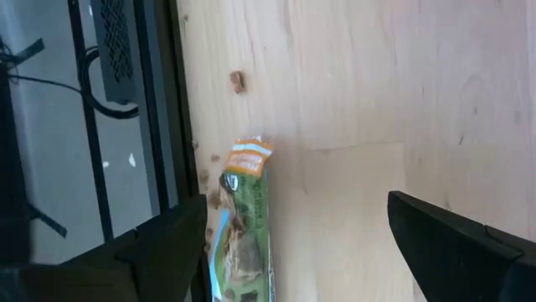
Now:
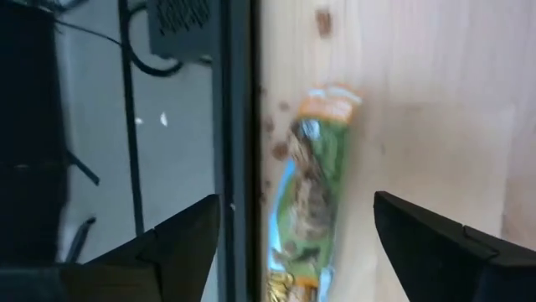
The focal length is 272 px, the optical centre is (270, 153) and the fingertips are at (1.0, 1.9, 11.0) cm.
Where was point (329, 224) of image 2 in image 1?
[261, 269]
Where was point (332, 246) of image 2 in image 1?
[269, 288]
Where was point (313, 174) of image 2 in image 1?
[239, 224]
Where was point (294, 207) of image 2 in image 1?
[227, 257]
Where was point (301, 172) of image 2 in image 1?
[230, 221]
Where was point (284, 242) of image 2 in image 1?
[223, 290]
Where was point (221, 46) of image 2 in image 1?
[145, 99]
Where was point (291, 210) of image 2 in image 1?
[225, 259]
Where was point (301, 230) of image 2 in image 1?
[236, 276]
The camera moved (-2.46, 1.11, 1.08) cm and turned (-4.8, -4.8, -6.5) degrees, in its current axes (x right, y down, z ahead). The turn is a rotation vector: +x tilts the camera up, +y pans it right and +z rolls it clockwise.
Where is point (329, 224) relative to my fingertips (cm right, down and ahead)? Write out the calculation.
Same point in image 1: (261, 269)
Lens distortion: small
Without the rotation = (261, 269) rotated by (4.8, 4.8, 6.5) degrees = (272, 242)
Disparity in x = 272 - 329 = -57 px
Pixels from centre = 272 - 270 = 2 px
Depth = (focal length · move right - pixels from centre · move ahead) / disparity = (272 · (-2.46) - 2 · 1.08) / (-57) = (-669.12 - 2.16) / (-57) = -671.28 / (-57) = 11.8 cm
Right of the camera = (x - centre x) · depth / focal length = (329 - 270) · 11.8 / 272 = 2.6 cm
Down from the camera = (y - centre y) · depth / focal length = (224 - 153) · 11.8 / 272 = 3.1 cm
From the fingertips = (right, down, depth) - fingertips = (2.6, 3.1, 11.8) - (1.0, 1.9, 11.0) = (1.6, 1.2, 0.8) cm
Between the fingers? maybe
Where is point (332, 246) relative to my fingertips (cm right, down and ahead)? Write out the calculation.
Same point in image 1: (269, 288)
Lens distortion: small
Without the rotation = (269, 288) rotated by (4.8, 4.8, 6.5) degrees = (278, 261)
Disparity in x = 278 - 332 = -54 px
Pixels from centre = 278 - 270 = 8 px
Depth = (focal length · move right - pixels from centre · move ahead) / disparity = (272 · (-2.46) - 8 · 1.08) / (-54) = (-669.12 - 8.64) / (-54) = -677.76 / (-54) = 12.6 cm
Right of the camera = (x - centre x) · depth / focal length = (332 - 270) · 12.6 / 272 = 2.9 cm
Down from the camera = (y - centre y) · depth / focal length = (246 - 153) · 12.6 / 272 = 4.3 cm
From the fingertips = (right, down, depth) - fingertips = (2.9, 4.3, 12.6) - (1.0, 1.9, 11.0) = (1.9, 2.4, 1.6) cm
Between the fingers? no
